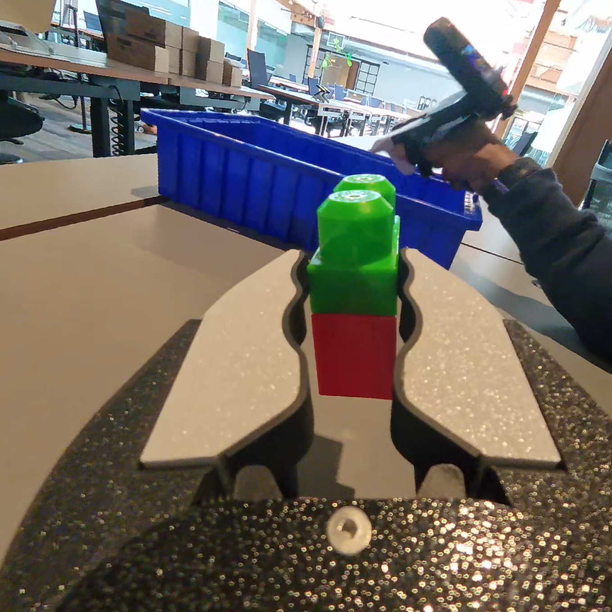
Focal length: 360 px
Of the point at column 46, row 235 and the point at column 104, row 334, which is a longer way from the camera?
the point at column 46, row 235
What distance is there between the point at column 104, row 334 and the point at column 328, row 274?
20.0 cm
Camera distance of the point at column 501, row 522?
4.8 cm
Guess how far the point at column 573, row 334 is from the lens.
40.2 cm
